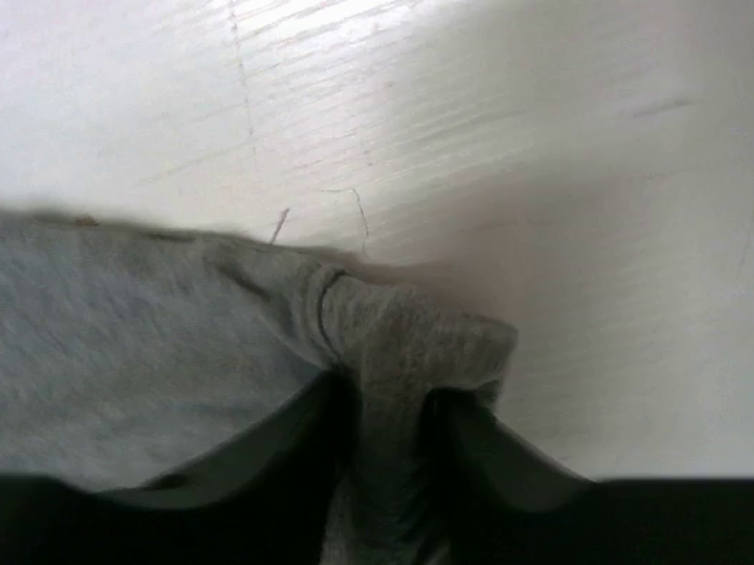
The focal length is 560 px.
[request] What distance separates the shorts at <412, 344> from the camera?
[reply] The range from the camera to the shorts at <412, 344> is 12.3 centimeters.
